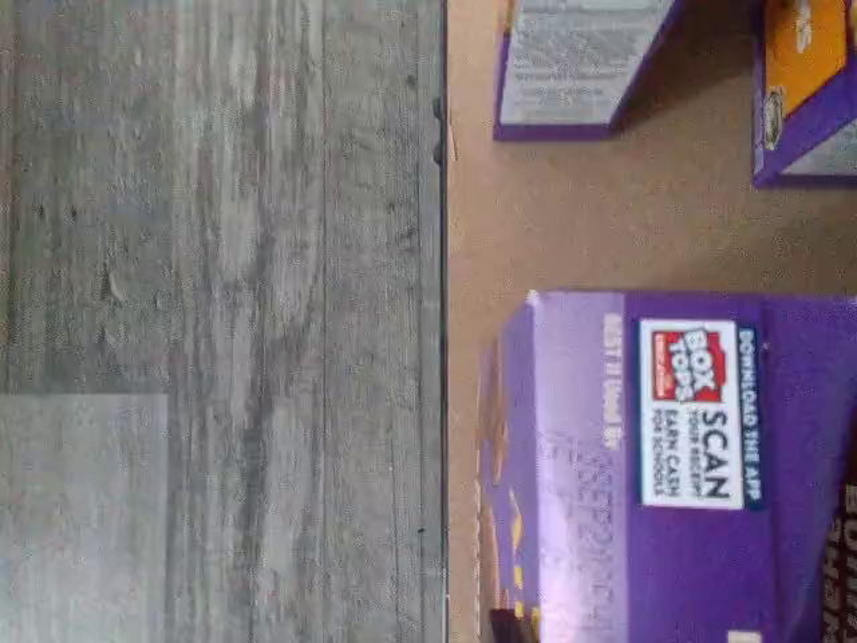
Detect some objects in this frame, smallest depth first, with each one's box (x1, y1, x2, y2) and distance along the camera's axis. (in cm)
- purple cardboard box: [494, 0, 682, 141]; 25.7 cm
- purple cardboard box: [754, 0, 857, 186]; 27.4 cm
- brown cardboard sheet: [447, 0, 857, 643]; 32.6 cm

